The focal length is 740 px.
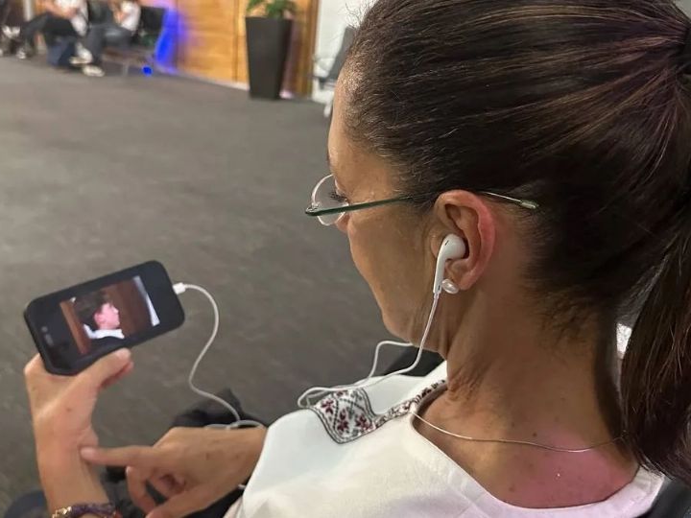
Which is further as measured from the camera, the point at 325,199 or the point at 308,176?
the point at 308,176

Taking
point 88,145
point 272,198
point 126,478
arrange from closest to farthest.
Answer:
point 126,478, point 272,198, point 88,145

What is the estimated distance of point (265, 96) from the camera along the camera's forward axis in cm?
547

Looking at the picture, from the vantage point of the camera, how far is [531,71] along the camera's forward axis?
0.52m

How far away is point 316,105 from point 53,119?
6.06 feet

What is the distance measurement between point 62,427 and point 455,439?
490 millimetres

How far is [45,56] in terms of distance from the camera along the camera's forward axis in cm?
689

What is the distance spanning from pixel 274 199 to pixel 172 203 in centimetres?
43

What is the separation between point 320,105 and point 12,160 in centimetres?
249

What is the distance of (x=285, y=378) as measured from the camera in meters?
1.83

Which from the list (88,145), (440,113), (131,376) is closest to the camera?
(440,113)

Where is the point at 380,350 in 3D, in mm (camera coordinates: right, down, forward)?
(94, 248, 2019)

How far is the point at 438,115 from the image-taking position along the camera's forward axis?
1.83ft

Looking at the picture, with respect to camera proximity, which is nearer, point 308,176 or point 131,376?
point 131,376

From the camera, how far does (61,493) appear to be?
86 centimetres

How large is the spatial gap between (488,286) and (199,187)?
2.68 meters

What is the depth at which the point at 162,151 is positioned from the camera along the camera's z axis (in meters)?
3.71

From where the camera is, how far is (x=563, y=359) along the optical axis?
2.02 feet

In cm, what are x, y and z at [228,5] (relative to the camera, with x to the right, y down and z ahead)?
(-94, -204, 594)

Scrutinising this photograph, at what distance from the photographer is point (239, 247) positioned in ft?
8.33

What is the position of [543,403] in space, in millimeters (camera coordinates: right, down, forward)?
(161, 118, 614)

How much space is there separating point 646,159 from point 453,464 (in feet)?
0.90
